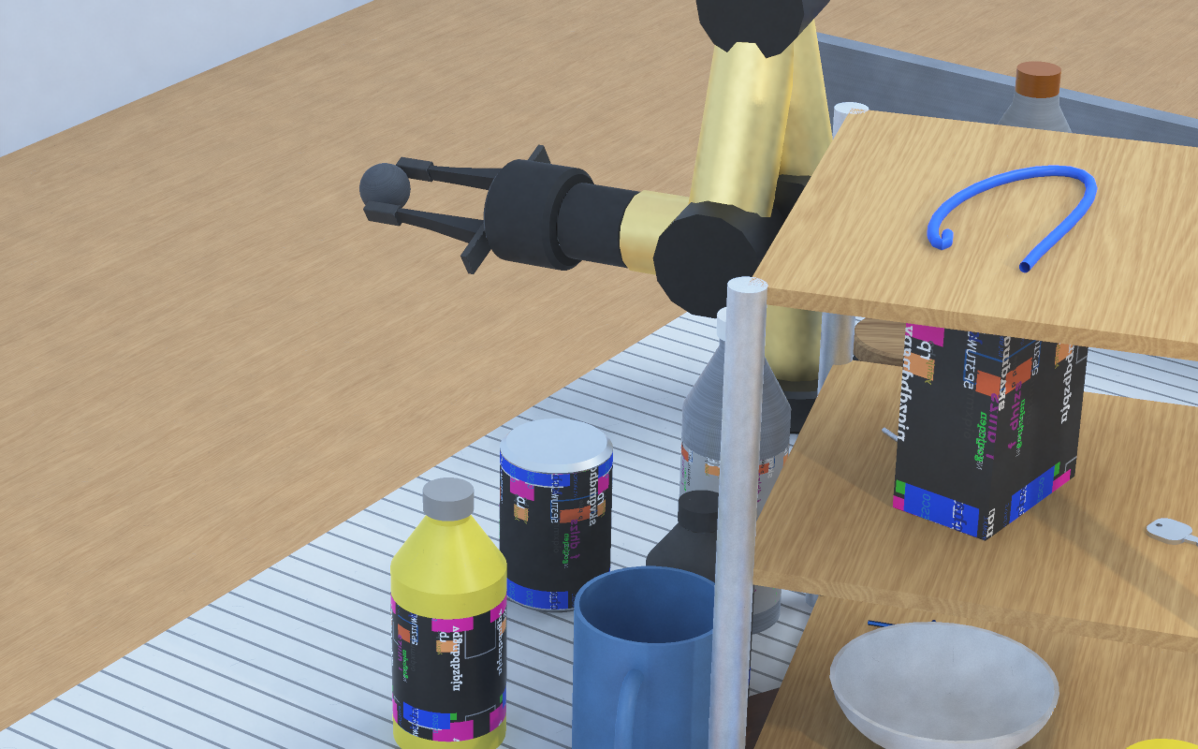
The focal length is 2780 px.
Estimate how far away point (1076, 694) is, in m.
1.74
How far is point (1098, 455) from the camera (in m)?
1.66
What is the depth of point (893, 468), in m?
1.64
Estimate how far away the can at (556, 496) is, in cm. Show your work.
True size ~ 12.7 cm
Edge pixels: (556, 418), (556, 611)
Apparent size = 611 - 418 = 193 px
Distance = focal length * true size / apparent size = 2780 * 12.7 / 193 = 182.9 cm
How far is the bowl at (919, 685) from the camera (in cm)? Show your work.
True size ~ 13.6 cm
Edge pixels: (832, 685), (1058, 685)
Apparent size = 1058 - 832 = 226 px
Distance = focal length * true size / apparent size = 2780 * 13.6 / 226 = 167.3 cm
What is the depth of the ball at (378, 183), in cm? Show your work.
True size ~ 3.8 cm
Edge pixels: (360, 182), (410, 186)
Apparent size = sqrt((410 - 360)**2 + (186 - 182)**2) = 50 px
Distance = focal length * true size / apparent size = 2780 * 3.8 / 50 = 211.3 cm
